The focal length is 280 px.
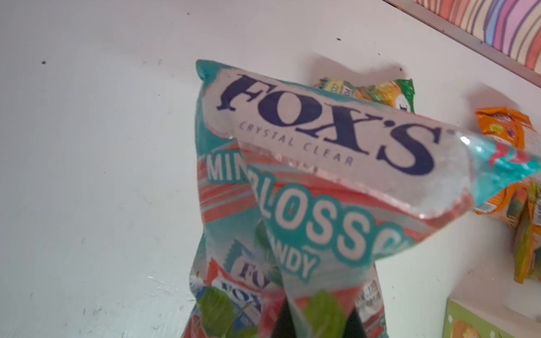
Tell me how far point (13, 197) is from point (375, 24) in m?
0.42

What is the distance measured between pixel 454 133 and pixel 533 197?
447 mm

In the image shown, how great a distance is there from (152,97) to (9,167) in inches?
5.07

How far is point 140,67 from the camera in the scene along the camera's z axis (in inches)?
11.80

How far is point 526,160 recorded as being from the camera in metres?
0.05

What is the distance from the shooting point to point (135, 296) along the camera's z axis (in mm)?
304

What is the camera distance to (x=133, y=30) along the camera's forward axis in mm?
298

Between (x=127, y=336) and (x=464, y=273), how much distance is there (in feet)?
1.34

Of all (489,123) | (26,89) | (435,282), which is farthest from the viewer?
(435,282)

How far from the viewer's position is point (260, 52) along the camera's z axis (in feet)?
1.04

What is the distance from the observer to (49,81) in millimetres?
289

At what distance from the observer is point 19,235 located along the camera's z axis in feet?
0.95

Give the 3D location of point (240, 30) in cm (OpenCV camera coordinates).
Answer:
(-3.3, -15.0, 31.4)

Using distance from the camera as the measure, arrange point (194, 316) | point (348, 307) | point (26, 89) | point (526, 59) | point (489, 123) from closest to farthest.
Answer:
1. point (348, 307)
2. point (194, 316)
3. point (26, 89)
4. point (489, 123)
5. point (526, 59)

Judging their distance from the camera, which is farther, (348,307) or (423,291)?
(423,291)

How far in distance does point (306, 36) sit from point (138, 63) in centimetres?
18.7

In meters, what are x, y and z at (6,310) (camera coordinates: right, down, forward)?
(-0.222, 0.111, 0.290)

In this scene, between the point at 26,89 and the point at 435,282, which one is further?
the point at 435,282

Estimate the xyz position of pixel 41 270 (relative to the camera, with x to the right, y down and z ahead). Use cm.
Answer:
(-20.0, 8.2, 29.3)

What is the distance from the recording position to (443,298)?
1.179ft

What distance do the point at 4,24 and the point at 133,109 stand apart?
12.6 cm

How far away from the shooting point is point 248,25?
31.5cm

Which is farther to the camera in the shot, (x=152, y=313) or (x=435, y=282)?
(x=435, y=282)
